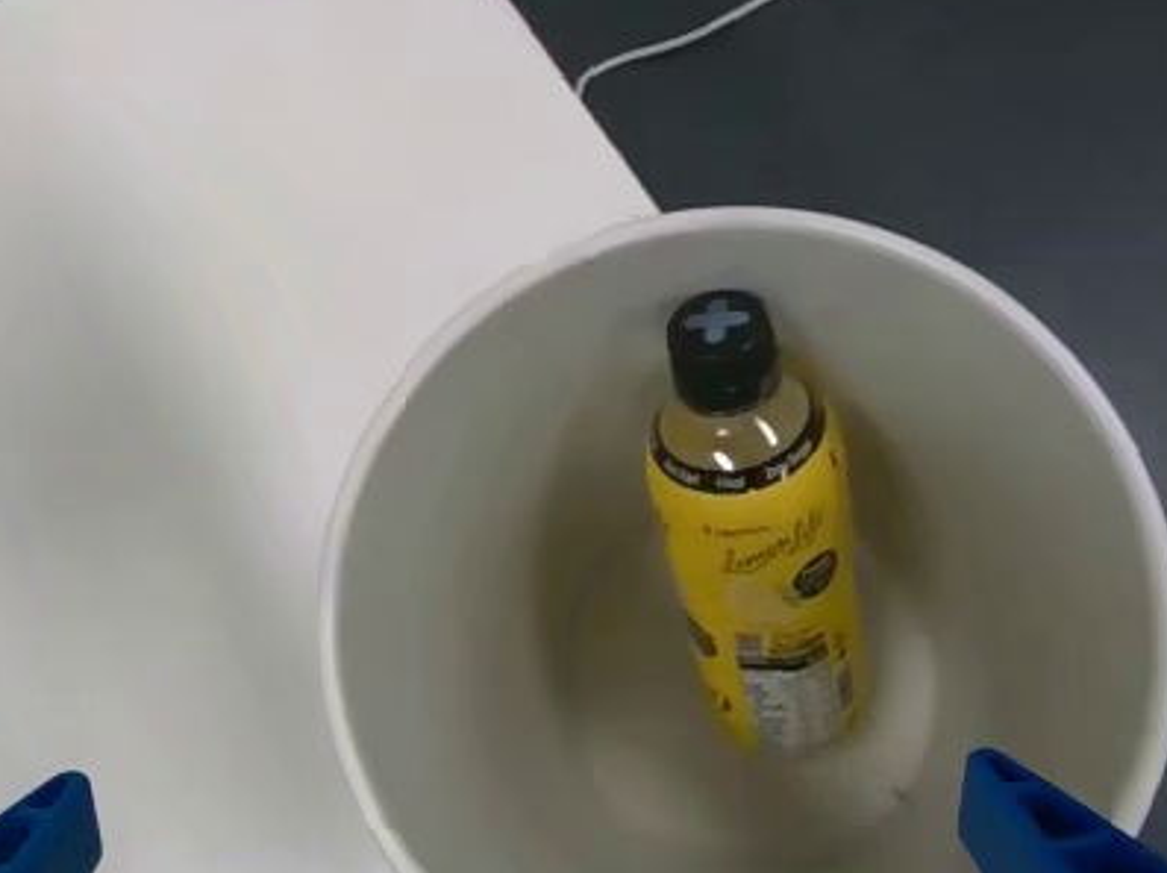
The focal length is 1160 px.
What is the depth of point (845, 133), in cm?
136.7
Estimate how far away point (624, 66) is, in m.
1.462
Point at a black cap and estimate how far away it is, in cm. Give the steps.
Position in the image: (715, 351)
Endpoints: (713, 293), (732, 409)
Size in pixels = sqrt((732 - 713)**2 + (409 - 293)**2) = 118 px
Actual size ~ 3.4 cm
Depth = focal length * actual size / size in pixels = 1160 * 3.4 / 118 = 33.4 cm
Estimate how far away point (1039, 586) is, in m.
0.341
